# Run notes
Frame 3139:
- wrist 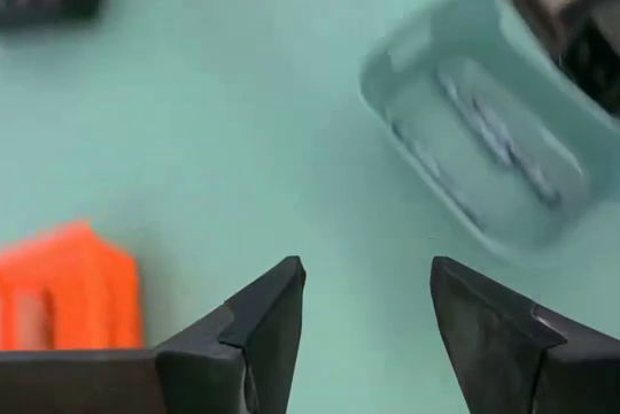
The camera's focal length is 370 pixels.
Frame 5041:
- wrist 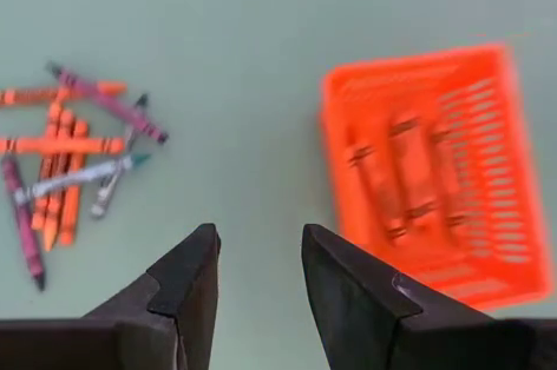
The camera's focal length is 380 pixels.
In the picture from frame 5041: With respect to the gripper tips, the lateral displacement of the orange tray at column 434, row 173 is 14 cm right.
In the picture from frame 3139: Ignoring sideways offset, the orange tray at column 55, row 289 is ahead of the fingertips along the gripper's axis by 17 cm.
